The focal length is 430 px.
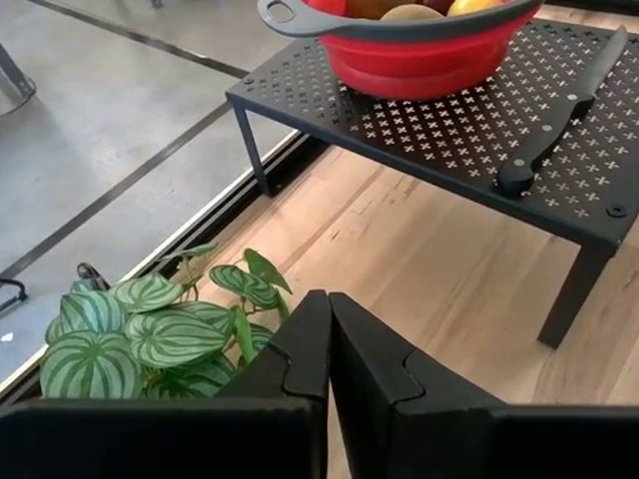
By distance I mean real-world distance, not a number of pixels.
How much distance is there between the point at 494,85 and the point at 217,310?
0.27 meters

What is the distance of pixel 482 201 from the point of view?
0.28 meters

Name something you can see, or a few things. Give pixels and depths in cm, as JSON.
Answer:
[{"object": "black-handled knife", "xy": [562, 113], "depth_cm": 29.9}]

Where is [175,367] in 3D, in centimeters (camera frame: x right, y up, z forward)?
(-7.8, -6.9, 22.6)

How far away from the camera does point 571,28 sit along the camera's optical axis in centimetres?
37.9

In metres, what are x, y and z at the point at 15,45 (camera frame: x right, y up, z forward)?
(-2.283, 1.457, 3.045)

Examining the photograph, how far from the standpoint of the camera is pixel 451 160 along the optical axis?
11.67 inches

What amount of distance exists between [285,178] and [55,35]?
3.55 meters

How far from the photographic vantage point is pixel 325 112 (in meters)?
0.35

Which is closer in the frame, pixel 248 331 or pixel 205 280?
pixel 248 331

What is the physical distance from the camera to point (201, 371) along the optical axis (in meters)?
0.25

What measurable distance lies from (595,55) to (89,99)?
2.71 metres

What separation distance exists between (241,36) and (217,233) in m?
2.55

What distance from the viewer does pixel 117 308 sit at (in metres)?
0.26

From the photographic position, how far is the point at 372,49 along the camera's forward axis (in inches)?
11.24

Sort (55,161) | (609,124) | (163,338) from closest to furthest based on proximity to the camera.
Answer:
1. (163,338)
2. (609,124)
3. (55,161)

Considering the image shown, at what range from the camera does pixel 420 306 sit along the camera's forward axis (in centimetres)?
38.2

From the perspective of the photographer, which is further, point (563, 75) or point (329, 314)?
point (563, 75)
